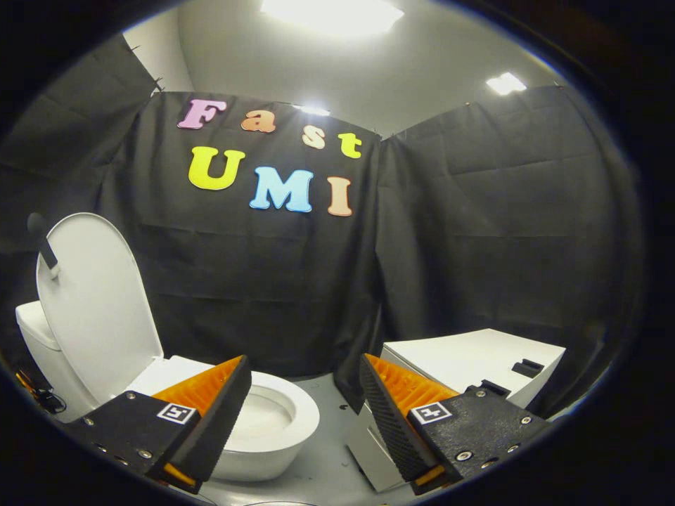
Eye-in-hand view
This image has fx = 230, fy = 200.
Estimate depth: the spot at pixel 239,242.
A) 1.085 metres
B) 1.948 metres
A) 1.085 metres
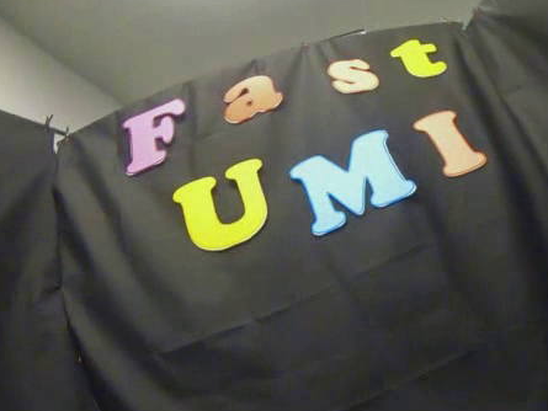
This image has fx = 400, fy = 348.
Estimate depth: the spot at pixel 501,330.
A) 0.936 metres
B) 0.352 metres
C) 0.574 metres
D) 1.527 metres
A) 0.936 metres
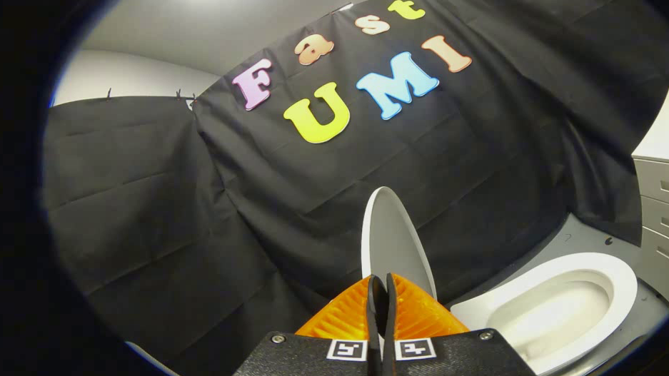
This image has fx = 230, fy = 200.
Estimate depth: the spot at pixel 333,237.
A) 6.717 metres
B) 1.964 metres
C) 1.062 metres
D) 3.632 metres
C) 1.062 metres
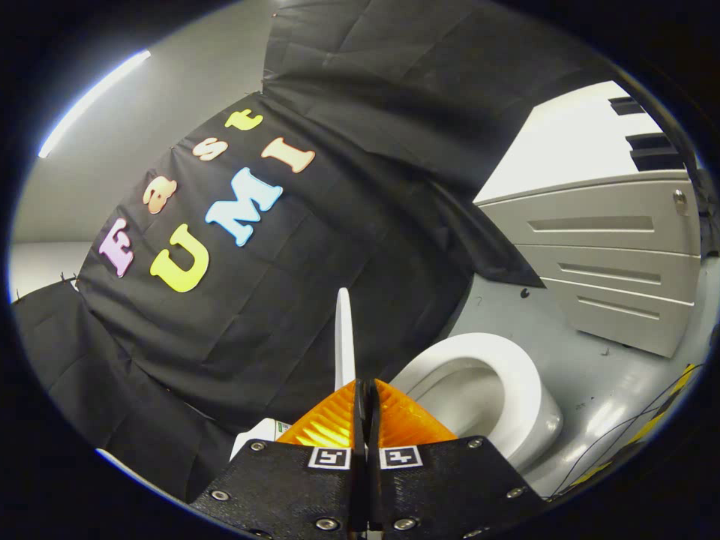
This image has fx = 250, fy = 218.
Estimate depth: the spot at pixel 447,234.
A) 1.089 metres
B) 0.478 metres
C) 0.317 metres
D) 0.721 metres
A) 1.089 metres
